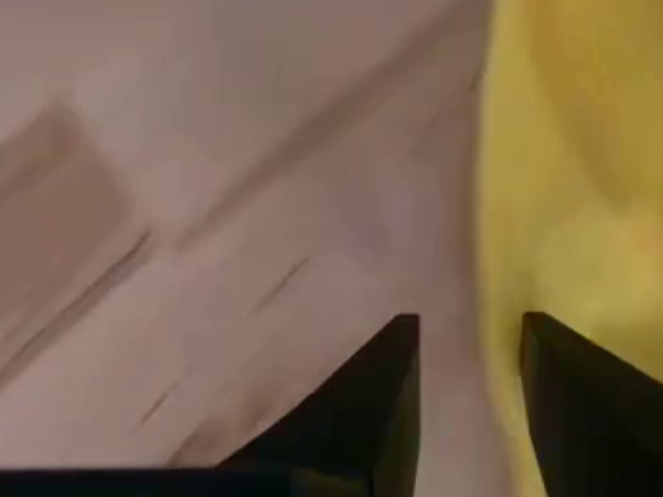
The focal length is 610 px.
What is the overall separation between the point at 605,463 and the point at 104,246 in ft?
0.359

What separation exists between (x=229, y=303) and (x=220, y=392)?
0.019m

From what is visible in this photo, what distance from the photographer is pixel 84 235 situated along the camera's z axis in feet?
0.456

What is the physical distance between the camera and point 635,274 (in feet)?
0.359

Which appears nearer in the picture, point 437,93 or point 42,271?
point 437,93

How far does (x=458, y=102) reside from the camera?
11.6cm

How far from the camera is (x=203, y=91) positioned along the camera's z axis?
12.8cm

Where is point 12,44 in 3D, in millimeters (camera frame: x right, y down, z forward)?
(-67, -43, 138)

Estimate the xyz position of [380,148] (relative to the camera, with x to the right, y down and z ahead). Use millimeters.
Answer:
(10, -20, 120)

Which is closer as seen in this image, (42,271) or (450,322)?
(450,322)

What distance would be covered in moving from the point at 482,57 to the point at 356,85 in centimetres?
2.5

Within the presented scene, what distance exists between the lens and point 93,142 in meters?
0.136

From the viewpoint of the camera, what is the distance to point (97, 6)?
0.132m

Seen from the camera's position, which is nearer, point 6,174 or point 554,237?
point 554,237

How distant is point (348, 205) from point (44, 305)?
72mm

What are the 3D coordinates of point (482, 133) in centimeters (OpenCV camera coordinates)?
(2.9, -2.2, 11.5)

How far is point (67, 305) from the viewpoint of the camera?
142mm

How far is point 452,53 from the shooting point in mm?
115

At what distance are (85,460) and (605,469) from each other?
4.64 inches

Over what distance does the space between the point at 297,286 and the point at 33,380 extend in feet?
0.215

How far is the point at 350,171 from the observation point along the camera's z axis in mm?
123
